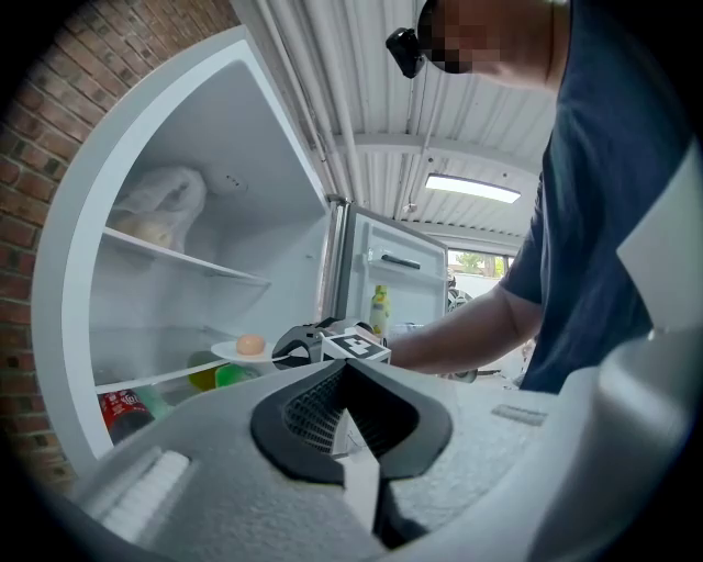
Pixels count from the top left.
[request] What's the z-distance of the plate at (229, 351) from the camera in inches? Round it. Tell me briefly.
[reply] 9 inches.
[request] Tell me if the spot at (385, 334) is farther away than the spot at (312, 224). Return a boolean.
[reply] false
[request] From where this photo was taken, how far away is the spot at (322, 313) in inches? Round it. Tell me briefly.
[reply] It's about 17 inches away.
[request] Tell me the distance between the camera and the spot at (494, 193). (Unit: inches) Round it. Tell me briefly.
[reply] About 54 inches.
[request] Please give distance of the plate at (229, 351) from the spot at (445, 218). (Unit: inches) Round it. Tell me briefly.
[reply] They're about 134 inches apart.
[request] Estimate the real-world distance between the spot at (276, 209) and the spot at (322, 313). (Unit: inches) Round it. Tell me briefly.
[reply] About 13 inches, straight-line.
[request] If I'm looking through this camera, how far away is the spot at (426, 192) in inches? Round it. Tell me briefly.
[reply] About 85 inches from the camera.
